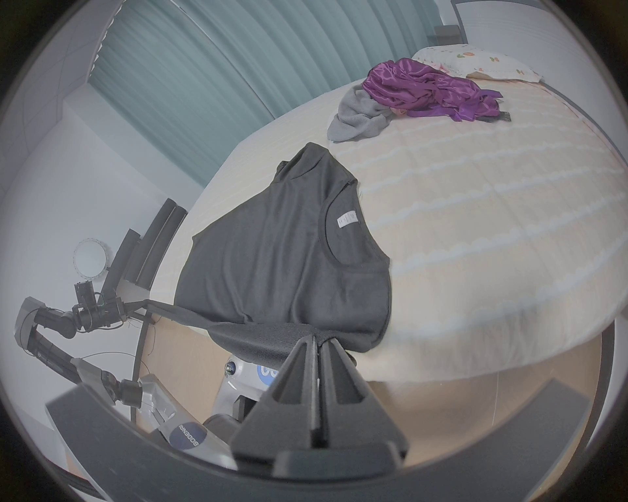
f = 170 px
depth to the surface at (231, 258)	37.3cm.
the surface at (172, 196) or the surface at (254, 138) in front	The surface at (254, 138).
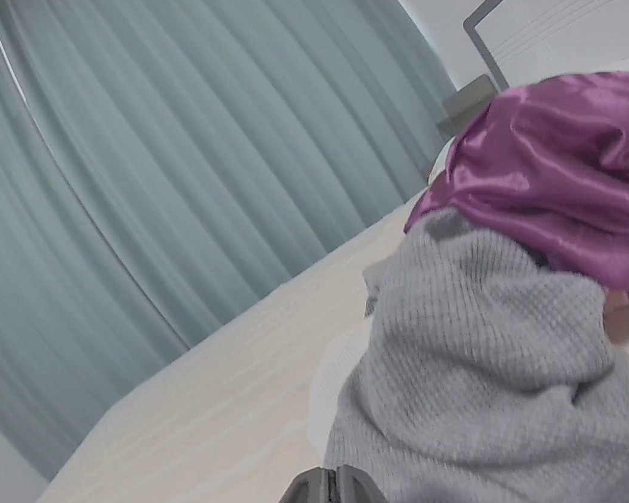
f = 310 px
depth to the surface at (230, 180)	130.4cm.
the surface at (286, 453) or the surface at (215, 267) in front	The surface at (286, 453).
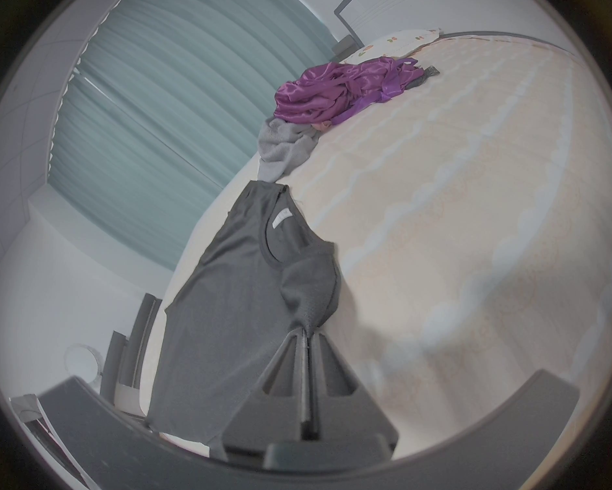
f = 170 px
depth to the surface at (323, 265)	13.3cm.
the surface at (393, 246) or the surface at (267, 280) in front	The surface at (393, 246).
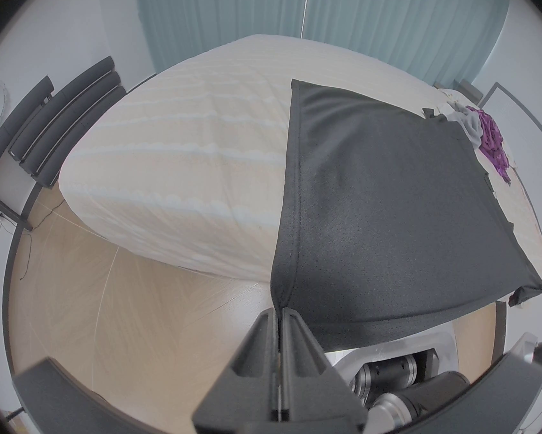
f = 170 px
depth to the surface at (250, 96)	27.5cm.
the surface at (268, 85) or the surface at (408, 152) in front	The surface at (408, 152).
